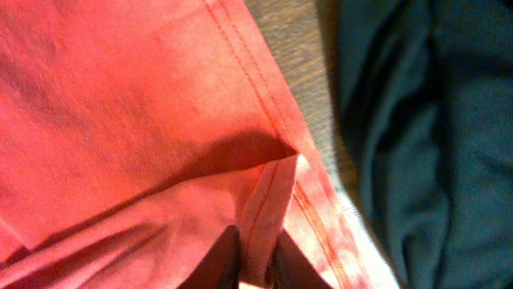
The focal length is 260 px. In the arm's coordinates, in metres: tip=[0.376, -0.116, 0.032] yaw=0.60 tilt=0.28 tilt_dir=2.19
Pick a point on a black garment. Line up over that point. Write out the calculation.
Black garment: at (426, 51)
Going straight down, the gripper lands at: (253, 239)
Gap right in the image ≈ 0.073 m
Gap up in the image ≈ 0.071 m
Image right, in the arm's axes = (cos(yaw), sin(yaw)) = (cos(0.60), sin(0.60)) = (0.825, 0.565)
Image up, in the arm's axes = (-sin(yaw), cos(yaw)) = (-0.565, 0.825)
Move = gap right × image right + gap up × image up = 0.073 × (0.825, 0.565) + 0.071 × (-0.565, 0.825) = (0.020, 0.100) m
New position = tip + move = (0.376, -0.116) + (0.020, 0.100) = (0.396, -0.016) m
Length of the move = √(0.020² + 0.100²) = 0.102 m
Lined up before moving (within 0.02 m)? 0.102 ≥ 0.02, so no
